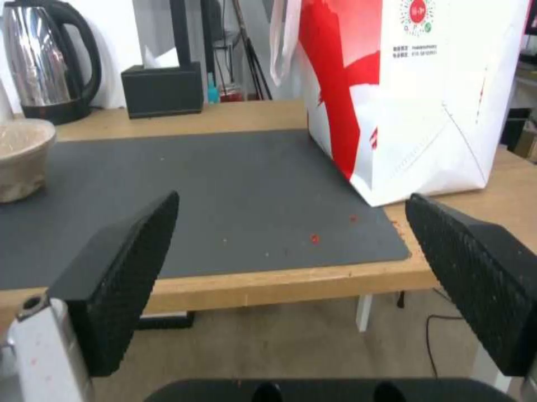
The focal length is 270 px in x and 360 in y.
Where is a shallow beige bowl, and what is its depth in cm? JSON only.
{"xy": [19, 158], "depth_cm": 37.7}
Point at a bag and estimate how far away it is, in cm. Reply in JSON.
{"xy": [407, 79], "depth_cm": 34.6}
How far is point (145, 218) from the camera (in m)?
0.10
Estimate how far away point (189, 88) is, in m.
0.77
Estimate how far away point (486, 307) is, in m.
0.08
